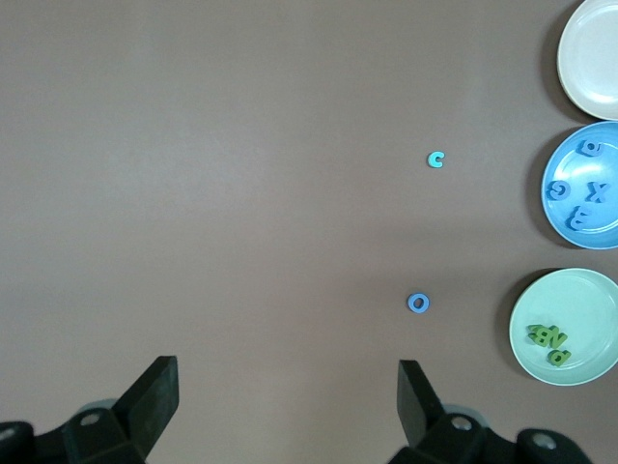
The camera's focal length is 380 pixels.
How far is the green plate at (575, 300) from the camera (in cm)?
64.5
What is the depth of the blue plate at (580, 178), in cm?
59.3
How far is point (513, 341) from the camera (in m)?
0.609
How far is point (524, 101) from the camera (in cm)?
58.8
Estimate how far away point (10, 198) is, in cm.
60.6
